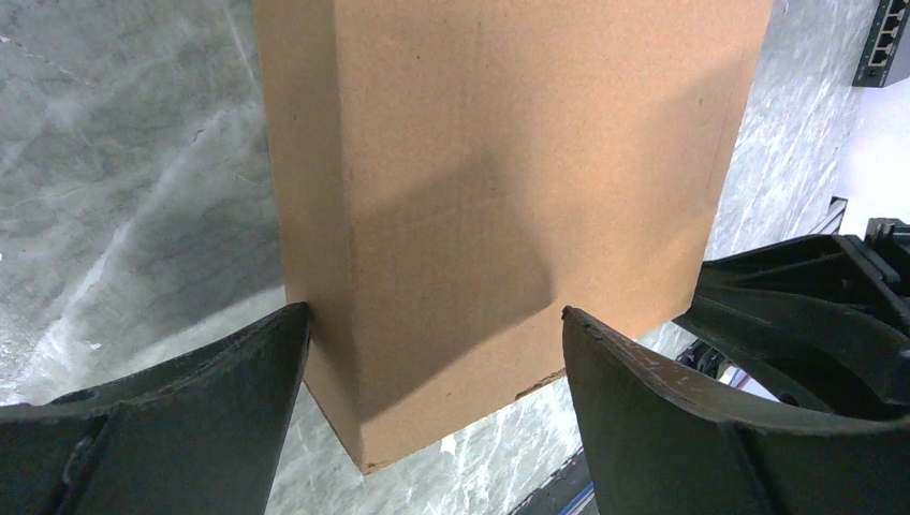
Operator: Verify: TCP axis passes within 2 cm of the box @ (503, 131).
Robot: no
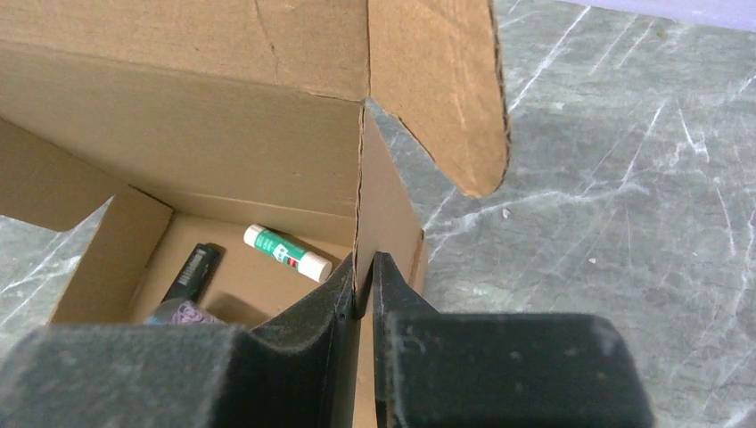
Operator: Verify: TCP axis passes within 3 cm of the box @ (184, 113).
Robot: no
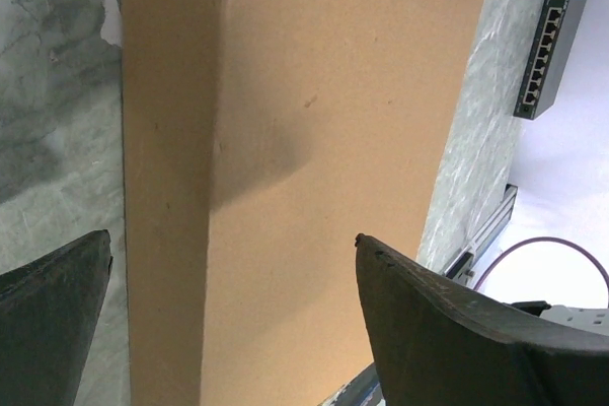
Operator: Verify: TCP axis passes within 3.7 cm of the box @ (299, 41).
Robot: no
